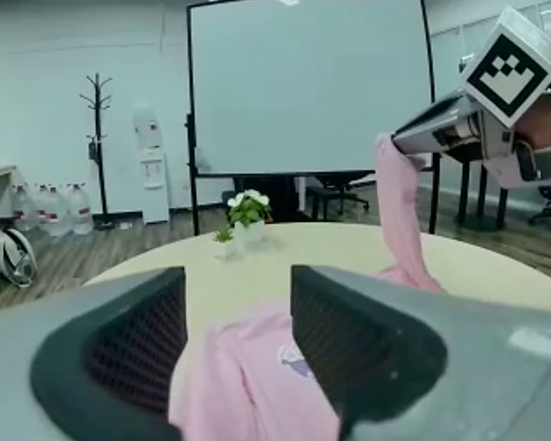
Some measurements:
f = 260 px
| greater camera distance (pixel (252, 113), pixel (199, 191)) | Pixel (199, 191). |
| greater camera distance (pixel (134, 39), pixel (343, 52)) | Pixel (134, 39). |
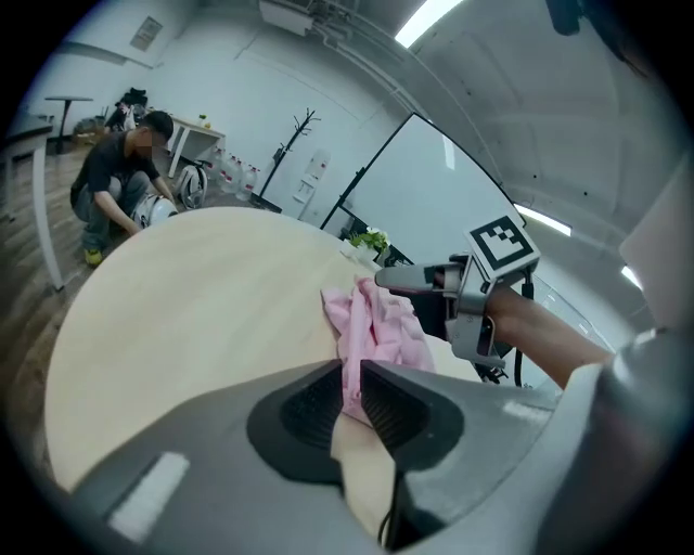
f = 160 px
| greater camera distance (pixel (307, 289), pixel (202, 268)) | Pixel (307, 289). |
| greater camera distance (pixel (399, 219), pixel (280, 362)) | Pixel (399, 219). |
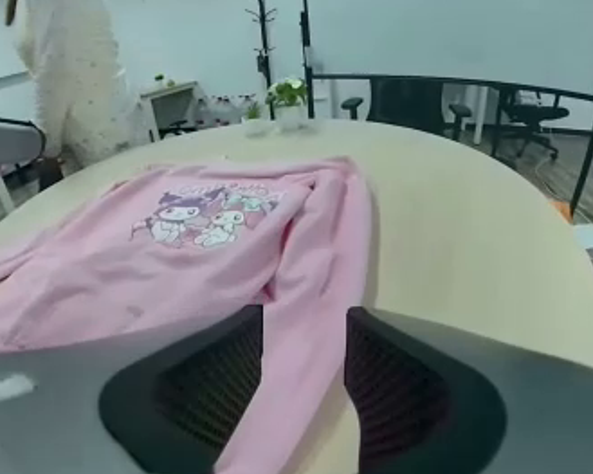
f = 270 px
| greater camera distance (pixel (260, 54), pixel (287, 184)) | Pixel (260, 54). |
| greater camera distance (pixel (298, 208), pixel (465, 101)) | Pixel (465, 101). |
